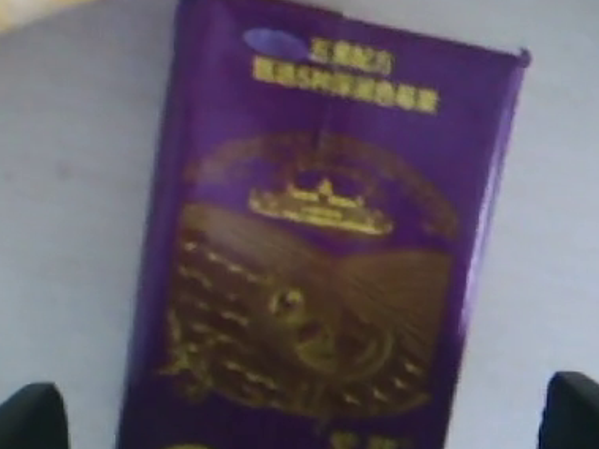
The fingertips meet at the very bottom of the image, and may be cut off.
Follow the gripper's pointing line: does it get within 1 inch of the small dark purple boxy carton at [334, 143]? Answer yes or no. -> no
